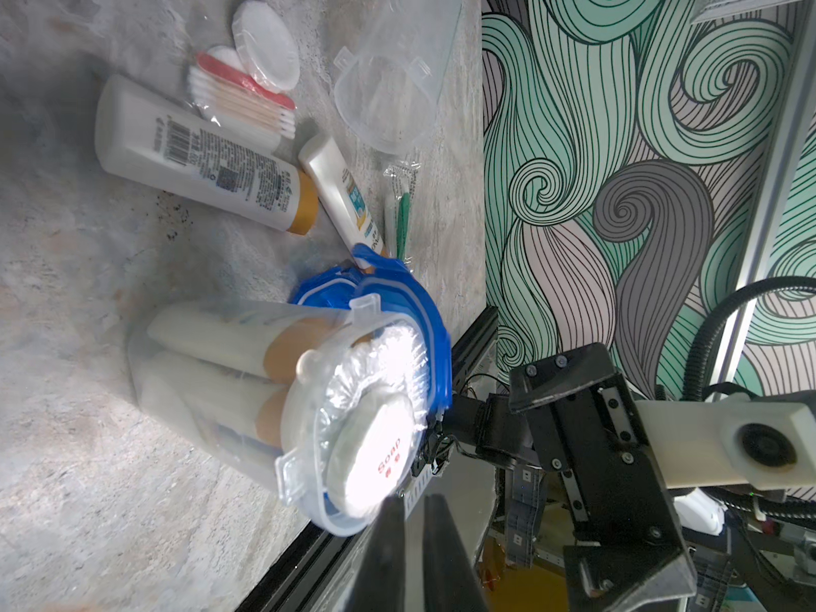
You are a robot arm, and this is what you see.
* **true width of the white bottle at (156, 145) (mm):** 40
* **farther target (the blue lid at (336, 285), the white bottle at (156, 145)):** blue lid
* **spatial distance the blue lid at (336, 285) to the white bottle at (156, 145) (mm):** 148
